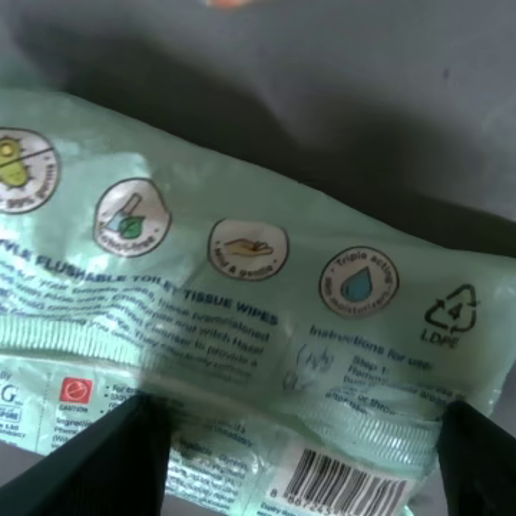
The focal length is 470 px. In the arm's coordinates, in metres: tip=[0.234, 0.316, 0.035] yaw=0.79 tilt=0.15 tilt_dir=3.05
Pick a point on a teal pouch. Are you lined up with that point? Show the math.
Teal pouch: at (102, 264)
Where the gripper would land: (295, 424)
Gap right in the image ~ -0.034 m
Gap up in the image ~ 0.035 m
Image right, in the arm's axes = (cos(yaw), sin(yaw)) = (cos(0.79), sin(0.79)) = (0.704, 0.710)
Image up, in the arm's axes = (-sin(yaw), cos(yaw)) = (-0.710, 0.704)
Move = gap right * image right + gap up * image up = -0.034 * (0.704, 0.710) + 0.035 * (-0.710, 0.704) = (-0.049, 0.001) m
Target = tip + move = (0.234, 0.316) + (-0.049, 0.001) = (0.185, 0.317) m
Distance to move = sqrt((-0.049)**2 + 0.001**2) = 0.049 m
Lined up (within 0.02 m)? 0.049 >= 0.02, so no
